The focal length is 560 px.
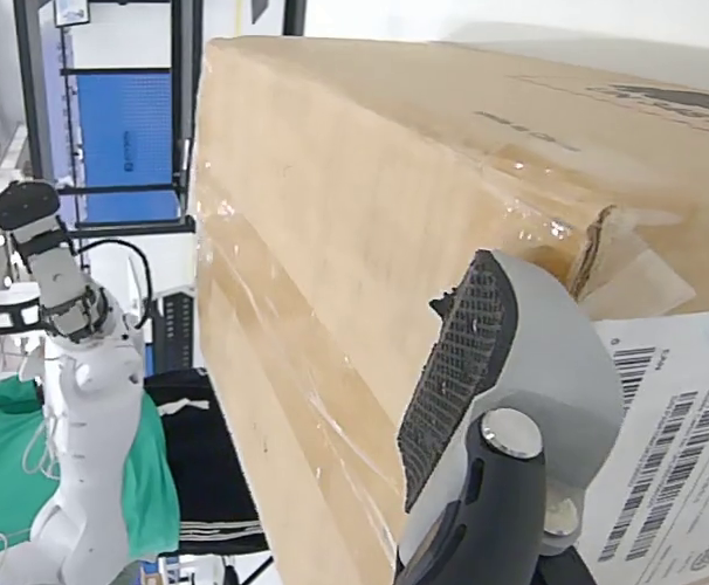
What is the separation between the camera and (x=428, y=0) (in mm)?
403

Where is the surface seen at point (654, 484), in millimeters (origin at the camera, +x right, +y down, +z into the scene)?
(66, 43, 142)

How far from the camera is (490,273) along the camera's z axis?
0.099 metres

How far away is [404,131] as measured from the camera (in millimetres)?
135

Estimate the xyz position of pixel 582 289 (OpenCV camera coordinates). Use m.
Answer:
(0.036, -0.001, 0.102)

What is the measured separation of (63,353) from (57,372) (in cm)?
3.9

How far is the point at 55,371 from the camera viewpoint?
585mm

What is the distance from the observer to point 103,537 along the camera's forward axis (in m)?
0.670

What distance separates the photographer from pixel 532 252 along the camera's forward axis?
107 mm

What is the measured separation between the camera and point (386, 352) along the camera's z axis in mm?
160

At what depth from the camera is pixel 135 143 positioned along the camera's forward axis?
10.175 ft

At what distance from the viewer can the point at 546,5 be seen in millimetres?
306

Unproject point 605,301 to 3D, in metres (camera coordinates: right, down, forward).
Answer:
(0.041, 0.001, 0.106)
